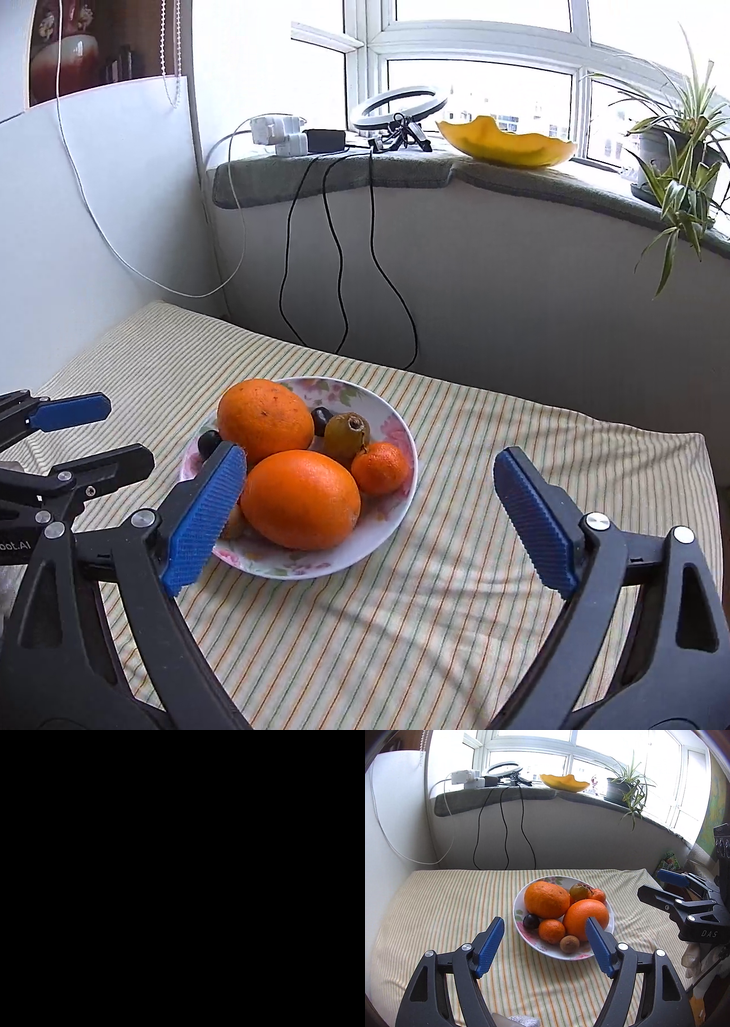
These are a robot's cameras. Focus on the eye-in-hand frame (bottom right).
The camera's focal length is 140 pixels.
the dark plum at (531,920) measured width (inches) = 1
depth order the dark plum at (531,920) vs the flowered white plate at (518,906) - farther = flowered white plate
